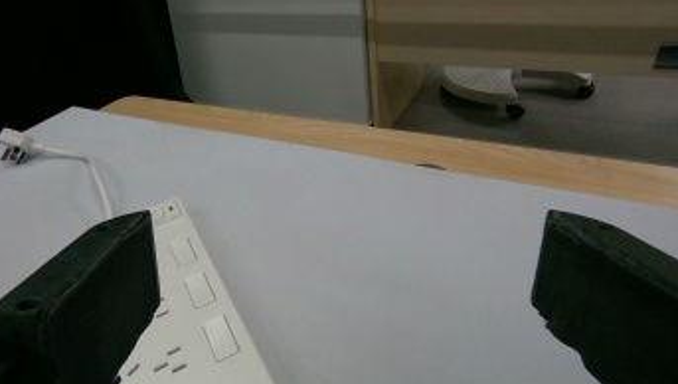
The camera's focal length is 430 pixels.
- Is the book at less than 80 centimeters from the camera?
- not in frame
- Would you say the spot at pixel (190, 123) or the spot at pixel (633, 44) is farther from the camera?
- the spot at pixel (633, 44)
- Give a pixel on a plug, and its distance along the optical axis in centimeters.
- (16, 143), 48.6 centimeters
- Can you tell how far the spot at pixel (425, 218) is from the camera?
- 35.1 centimeters
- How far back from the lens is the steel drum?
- no steel drum in view
